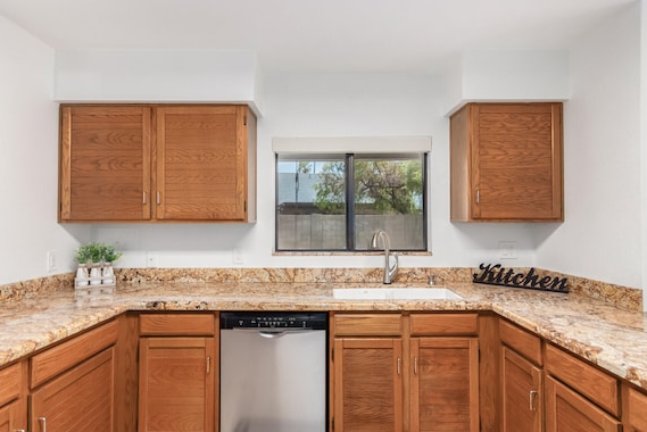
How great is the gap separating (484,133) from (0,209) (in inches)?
109

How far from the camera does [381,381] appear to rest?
239cm

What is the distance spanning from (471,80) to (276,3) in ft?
4.29

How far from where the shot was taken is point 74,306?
2182 mm

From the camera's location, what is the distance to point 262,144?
3.13 m

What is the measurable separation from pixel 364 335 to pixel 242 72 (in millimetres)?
1731

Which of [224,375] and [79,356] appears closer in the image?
[79,356]

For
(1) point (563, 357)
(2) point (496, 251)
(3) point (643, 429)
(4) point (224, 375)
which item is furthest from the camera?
(2) point (496, 251)

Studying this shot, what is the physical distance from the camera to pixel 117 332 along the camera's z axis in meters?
2.27

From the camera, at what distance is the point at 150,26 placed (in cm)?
235

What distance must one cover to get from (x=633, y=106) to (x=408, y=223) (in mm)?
1526

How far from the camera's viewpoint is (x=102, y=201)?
2.72m

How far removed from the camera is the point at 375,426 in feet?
7.80

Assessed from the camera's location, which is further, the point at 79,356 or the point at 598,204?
the point at 598,204

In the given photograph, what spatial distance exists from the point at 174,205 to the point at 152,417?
1.23 metres

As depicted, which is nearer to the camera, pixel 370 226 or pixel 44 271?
pixel 44 271

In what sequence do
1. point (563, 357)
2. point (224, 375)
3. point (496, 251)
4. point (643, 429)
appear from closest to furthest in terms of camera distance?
point (643, 429), point (563, 357), point (224, 375), point (496, 251)

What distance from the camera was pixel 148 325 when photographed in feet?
7.73

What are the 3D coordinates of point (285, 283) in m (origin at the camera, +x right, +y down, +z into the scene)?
(-0.26, 0.47, 3.04)

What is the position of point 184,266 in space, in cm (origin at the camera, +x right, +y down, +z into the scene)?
(-98, 36, 306)

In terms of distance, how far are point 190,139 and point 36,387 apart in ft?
5.23

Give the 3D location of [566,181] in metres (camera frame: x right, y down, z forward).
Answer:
(1.51, -0.22, 2.74)

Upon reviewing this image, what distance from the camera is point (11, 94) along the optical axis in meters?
2.29
